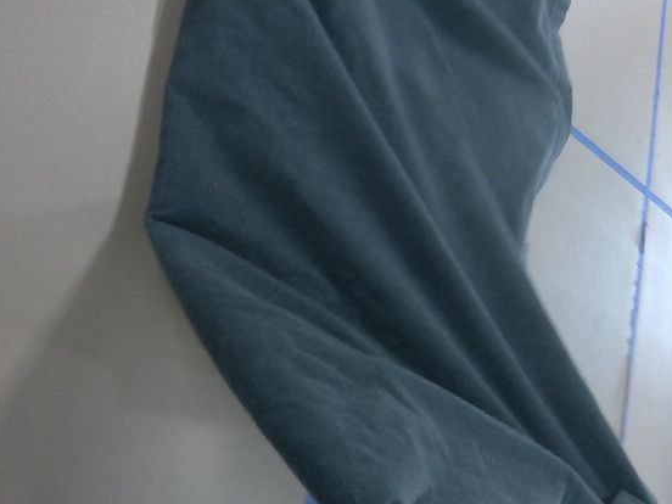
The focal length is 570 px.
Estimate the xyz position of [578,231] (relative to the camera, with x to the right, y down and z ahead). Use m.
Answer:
(0.242, -0.020, 0.560)

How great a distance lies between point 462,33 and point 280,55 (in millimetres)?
183

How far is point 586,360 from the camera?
1.824 ft

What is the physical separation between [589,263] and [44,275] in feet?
1.631

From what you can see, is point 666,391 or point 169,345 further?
point 666,391

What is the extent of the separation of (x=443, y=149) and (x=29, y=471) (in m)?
0.326

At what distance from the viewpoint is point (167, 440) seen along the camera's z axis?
295mm

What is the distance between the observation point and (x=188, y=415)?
30.3 cm

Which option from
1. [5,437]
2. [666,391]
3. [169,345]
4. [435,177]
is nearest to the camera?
[5,437]

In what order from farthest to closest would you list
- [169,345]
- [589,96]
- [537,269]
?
[589,96] → [537,269] → [169,345]

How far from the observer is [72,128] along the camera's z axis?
27.9 cm

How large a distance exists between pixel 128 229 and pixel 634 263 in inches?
21.96

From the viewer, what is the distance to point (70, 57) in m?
0.280

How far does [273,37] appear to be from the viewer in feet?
1.069

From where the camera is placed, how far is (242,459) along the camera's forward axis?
0.321 meters

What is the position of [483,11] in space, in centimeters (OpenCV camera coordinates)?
(11.6, -18.9, 44.6)

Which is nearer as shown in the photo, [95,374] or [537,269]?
[95,374]

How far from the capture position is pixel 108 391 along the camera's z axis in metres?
0.280

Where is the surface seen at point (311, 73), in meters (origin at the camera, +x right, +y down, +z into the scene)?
(-0.015, -0.104, 0.334)

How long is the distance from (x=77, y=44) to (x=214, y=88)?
2.72 inches

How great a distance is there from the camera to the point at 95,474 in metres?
0.275

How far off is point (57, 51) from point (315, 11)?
148 millimetres

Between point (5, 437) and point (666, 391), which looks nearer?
point (5, 437)
